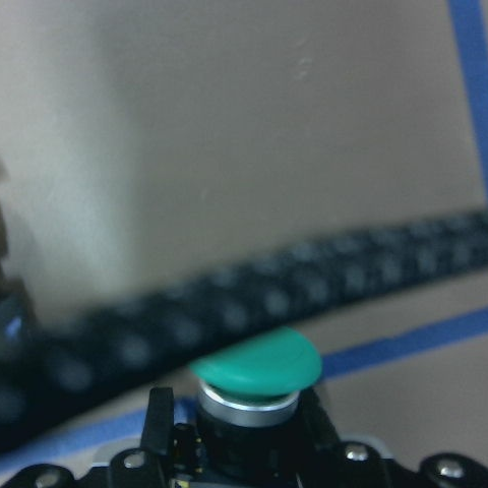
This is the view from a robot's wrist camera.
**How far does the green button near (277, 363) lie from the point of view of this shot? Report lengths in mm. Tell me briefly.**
129 mm, roughly.

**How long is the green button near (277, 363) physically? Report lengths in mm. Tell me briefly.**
About 30 mm.

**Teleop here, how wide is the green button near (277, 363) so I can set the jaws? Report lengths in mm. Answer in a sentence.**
That'd be about 17 mm.

